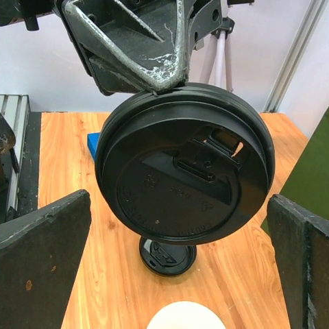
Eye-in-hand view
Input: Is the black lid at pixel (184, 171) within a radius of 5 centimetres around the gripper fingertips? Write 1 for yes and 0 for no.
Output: 1
